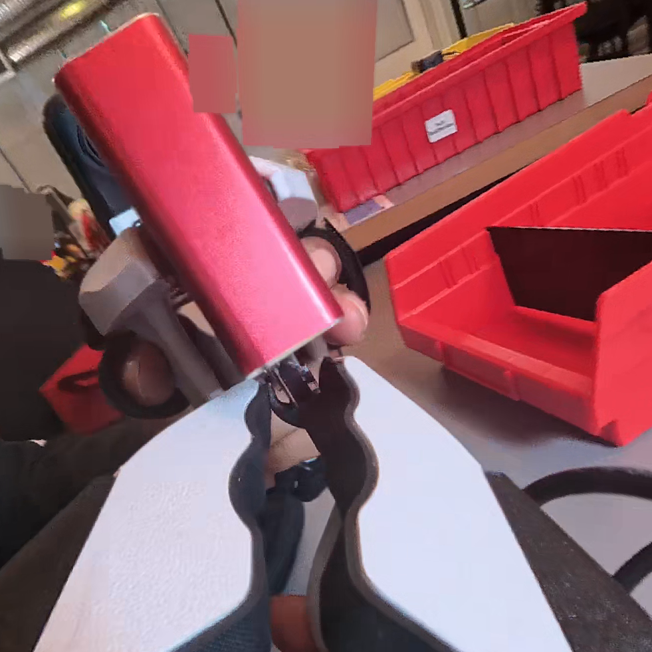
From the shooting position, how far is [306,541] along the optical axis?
337 mm

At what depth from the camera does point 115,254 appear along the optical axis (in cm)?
13.1

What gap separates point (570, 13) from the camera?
81.8cm

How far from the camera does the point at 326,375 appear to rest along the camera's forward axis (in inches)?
4.91

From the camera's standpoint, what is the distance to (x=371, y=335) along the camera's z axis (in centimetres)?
57.9

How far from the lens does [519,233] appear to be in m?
0.431

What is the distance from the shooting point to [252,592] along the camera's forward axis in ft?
0.220
